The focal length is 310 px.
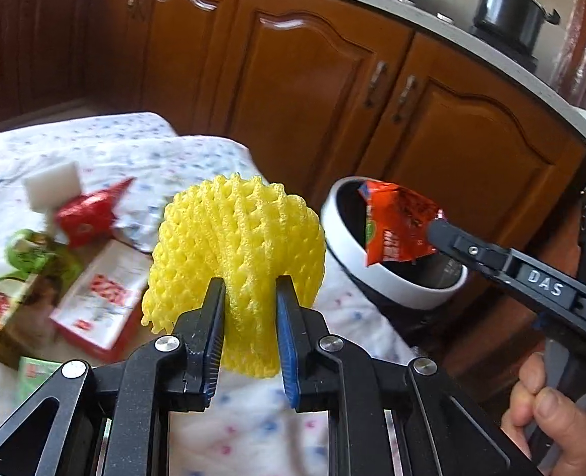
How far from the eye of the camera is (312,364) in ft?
0.254

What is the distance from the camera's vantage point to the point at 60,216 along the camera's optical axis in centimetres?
17.9

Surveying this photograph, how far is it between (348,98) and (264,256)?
2.040 feet

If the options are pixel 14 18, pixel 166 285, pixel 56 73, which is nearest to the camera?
pixel 166 285

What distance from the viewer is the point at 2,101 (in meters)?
0.804

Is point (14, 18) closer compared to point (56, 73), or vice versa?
point (14, 18)

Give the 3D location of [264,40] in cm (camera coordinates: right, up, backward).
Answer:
(-5.8, 48.7, -65.8)

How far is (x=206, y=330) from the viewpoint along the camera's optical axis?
0.084m

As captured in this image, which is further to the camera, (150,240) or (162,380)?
(150,240)

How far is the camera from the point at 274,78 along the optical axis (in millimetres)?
700

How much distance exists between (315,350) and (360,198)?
1.216 feet

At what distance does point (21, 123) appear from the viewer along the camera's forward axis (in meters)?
0.958

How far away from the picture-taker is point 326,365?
7.6 cm

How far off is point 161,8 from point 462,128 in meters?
0.948

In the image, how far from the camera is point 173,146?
36.9cm

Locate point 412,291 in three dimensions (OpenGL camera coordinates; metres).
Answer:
(0.118, -0.054, -0.288)

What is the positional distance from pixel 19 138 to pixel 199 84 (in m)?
0.587

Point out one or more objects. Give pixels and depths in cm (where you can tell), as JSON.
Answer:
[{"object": "bin", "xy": [384, 279], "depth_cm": 29.0}, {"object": "yellow foam net", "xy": [237, 249]}]
